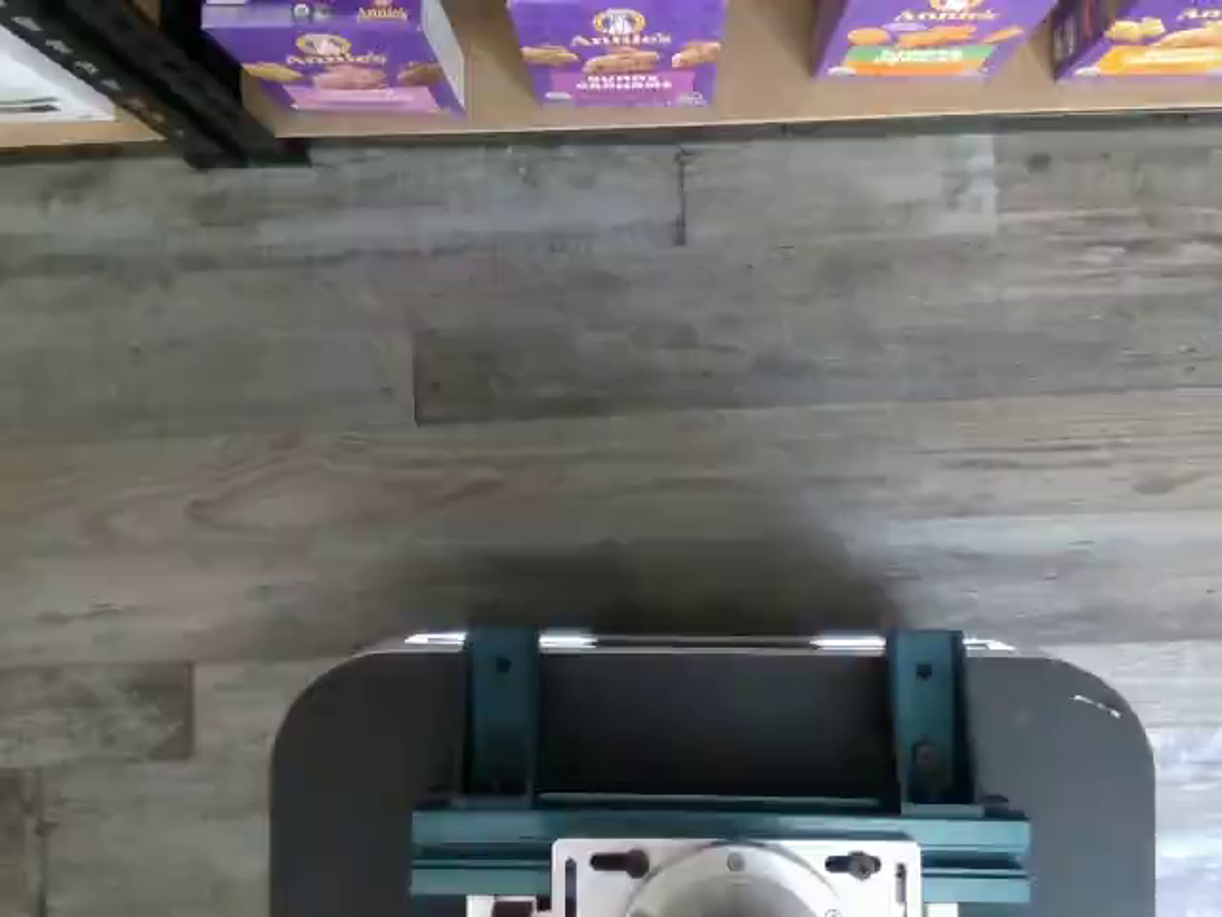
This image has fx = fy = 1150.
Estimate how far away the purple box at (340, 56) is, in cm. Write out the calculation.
Real span ≈ 16.8 cm
Edge pixels: (231, 56), (463, 56)
Apparent span = 463 - 231 = 232 px
Distance = focal length × real span / apparent span = 1150 × 16.8 / 232 = 83.3 cm
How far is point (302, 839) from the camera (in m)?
0.66
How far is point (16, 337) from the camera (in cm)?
100.3
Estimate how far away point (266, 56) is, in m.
0.78
